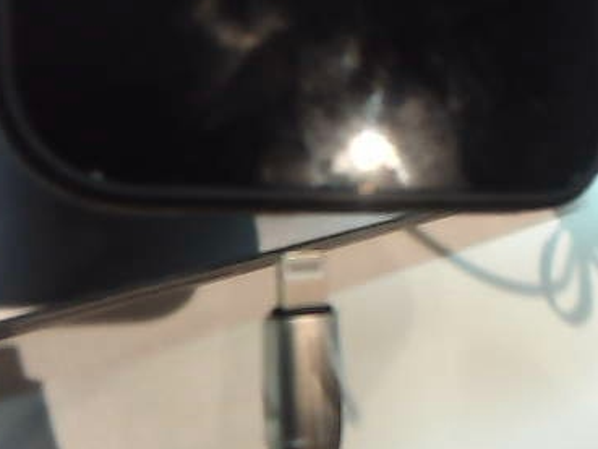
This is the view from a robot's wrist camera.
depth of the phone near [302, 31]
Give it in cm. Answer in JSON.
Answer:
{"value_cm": 8.6}
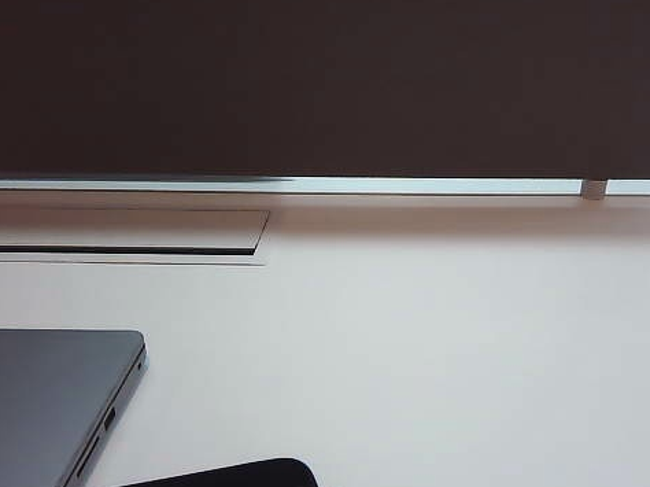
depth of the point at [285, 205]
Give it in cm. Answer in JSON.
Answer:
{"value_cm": 61.8}
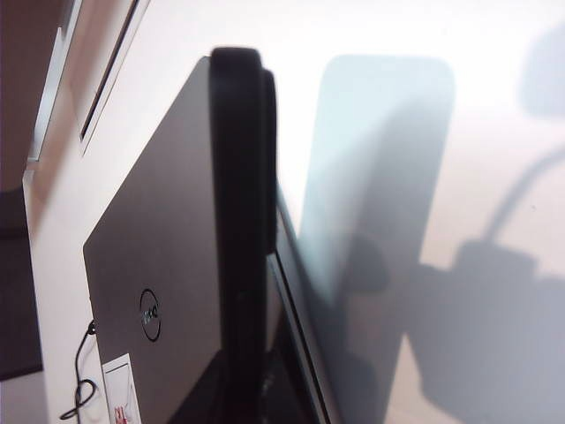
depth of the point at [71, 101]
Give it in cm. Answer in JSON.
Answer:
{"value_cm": 54.6}
